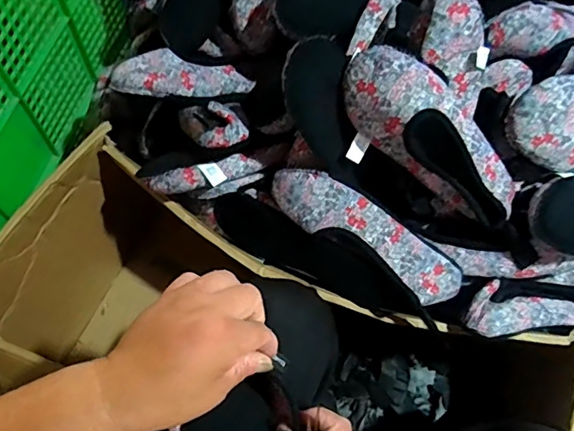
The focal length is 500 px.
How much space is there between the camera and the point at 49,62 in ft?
2.617

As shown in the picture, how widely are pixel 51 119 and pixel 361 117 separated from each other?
536mm

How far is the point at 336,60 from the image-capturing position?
58.2 centimetres

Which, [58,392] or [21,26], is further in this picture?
[21,26]

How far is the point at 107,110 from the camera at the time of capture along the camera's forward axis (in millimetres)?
776

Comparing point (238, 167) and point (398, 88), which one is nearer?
point (398, 88)

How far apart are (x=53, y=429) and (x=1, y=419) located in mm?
36

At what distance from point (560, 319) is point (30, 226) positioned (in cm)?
69.6

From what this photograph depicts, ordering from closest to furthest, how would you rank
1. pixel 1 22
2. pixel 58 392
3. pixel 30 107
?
pixel 58 392 < pixel 1 22 < pixel 30 107

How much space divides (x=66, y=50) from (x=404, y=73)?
564mm

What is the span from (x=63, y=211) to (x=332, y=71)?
42.2 centimetres

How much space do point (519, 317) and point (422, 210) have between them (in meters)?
0.175

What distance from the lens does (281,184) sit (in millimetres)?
619

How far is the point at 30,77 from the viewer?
76.4cm

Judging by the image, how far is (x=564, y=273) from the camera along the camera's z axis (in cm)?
63.1

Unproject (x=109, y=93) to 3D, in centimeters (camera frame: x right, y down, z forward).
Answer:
(-26.7, -17.6, 77.4)

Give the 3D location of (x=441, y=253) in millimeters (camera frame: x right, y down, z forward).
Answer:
(189, 50, 620)

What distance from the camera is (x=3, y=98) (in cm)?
70.7

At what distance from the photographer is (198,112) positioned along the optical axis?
642 millimetres

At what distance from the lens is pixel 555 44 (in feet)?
2.085

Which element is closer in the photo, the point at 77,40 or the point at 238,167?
the point at 238,167

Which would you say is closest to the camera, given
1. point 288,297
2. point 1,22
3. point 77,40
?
point 288,297

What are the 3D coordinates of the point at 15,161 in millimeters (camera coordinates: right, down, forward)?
(-404, -75, 750)
